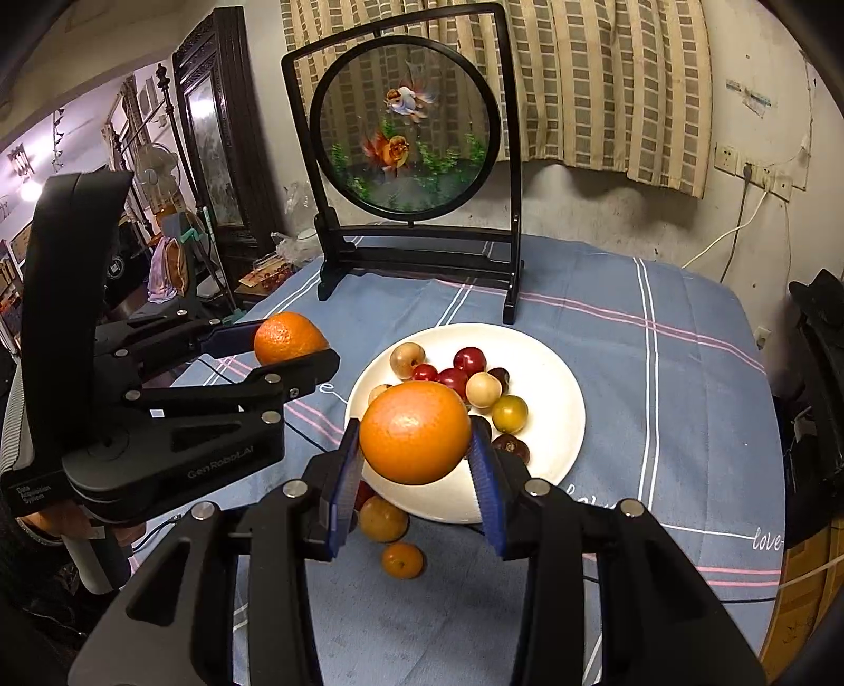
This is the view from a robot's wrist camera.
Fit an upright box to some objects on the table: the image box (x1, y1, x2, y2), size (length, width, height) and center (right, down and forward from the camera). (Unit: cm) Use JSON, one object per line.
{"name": "brown round fruit", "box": [492, 395, 529, 434], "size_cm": [3.4, 3.1, 3.6], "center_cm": [9.1, 8.0, 32.2]}

